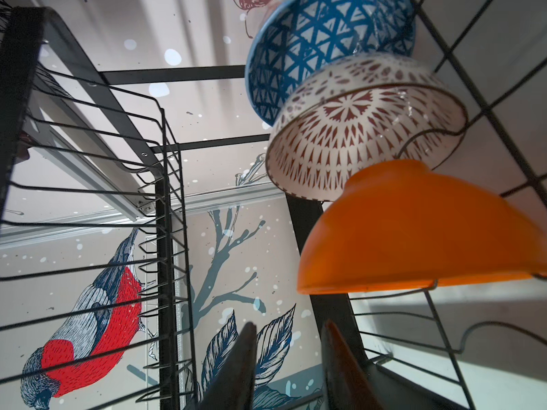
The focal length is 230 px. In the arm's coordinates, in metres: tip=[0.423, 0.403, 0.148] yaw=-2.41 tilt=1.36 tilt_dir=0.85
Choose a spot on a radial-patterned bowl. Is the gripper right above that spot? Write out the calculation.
Radial-patterned bowl: at (352, 142)
Where the gripper would land: (502, 281)
Error right in the picture ≈ -0.112 m
Error up in the picture ≈ 0.031 m
Picture right, in the arm's axes = (cos(yaw), sin(yaw)) = (cos(-2.41), sin(-2.41)) = (-0.744, -0.668)
Picture up, in the arm's axes = (-sin(yaw), cos(yaw)) = (0.668, -0.744)
Move = error right × picture right + error up × picture up = -0.112 × (-0.744, -0.668) + 0.031 × (0.668, -0.744) = (0.104, 0.052) m
Goal = tip + move = (0.423, 0.403) + (0.104, 0.052) = (0.527, 0.455) m
Distance to move = √(0.104² + 0.052²) = 0.116 m
Lined up (within 0.02 m)? 0.116 ≥ 0.02, so no
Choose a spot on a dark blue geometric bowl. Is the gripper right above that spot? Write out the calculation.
Dark blue geometric bowl: at (303, 46)
Where the gripper would land: (502, 281)
Error right in the picture ≈ -0.112 m
Error up in the picture ≈ 0.091 m
Picture right, in the arm's axes = (cos(yaw), sin(yaw)) = (cos(-2.41), sin(-2.41)) = (-0.744, -0.668)
Picture up, in the arm's axes = (-sin(yaw), cos(yaw)) = (0.668, -0.744)
Move = error right × picture right + error up × picture up = -0.112 × (-0.744, -0.668) + 0.091 × (0.668, -0.744) = (0.144, 0.007) m
Goal = tip + move = (0.423, 0.403) + (0.144, 0.007) = (0.567, 0.410) m
Distance to move = √(0.144² + 0.007²) = 0.144 m
Lined up (within 0.02 m)? 0.144 ≥ 0.02, so no
